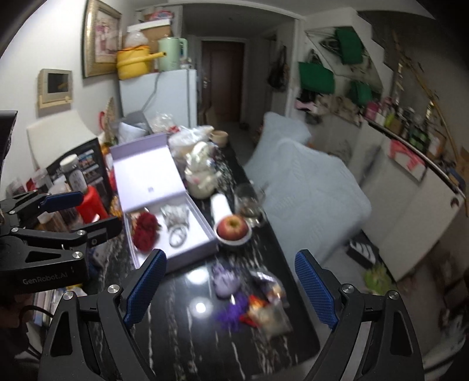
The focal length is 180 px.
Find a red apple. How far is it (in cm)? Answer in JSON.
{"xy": [232, 228], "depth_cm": 44.9}
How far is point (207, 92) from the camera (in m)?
3.480
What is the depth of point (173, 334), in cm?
30.1
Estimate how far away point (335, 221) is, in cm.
45.5
